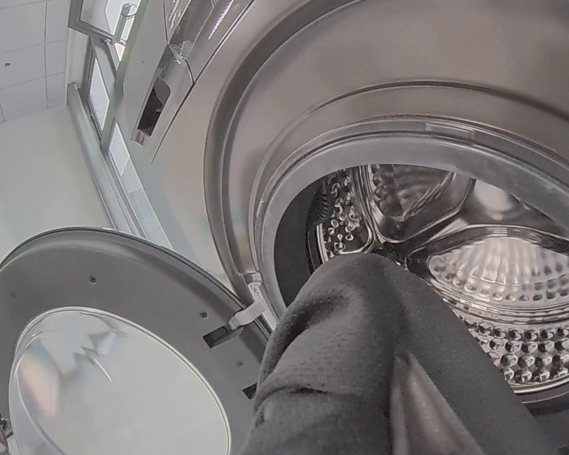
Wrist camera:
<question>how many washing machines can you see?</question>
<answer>just one</answer>
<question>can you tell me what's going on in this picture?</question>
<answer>a dark piece of fabric is in front of the open door of a silver front-loading washing machine, with its shiny metal drum showing.</answer>
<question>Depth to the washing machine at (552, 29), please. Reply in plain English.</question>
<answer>Its depth is about 6.3 cm.</answer>
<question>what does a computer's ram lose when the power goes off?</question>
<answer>the data stored in it</answer>
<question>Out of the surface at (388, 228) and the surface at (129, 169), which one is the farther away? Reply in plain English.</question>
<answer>The surface at (129, 169) is the more distant one.</answer>
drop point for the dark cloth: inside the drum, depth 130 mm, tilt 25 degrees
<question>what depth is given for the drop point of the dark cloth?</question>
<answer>the depth given is 130 mm.</answer>
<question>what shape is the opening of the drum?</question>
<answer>round</answer>
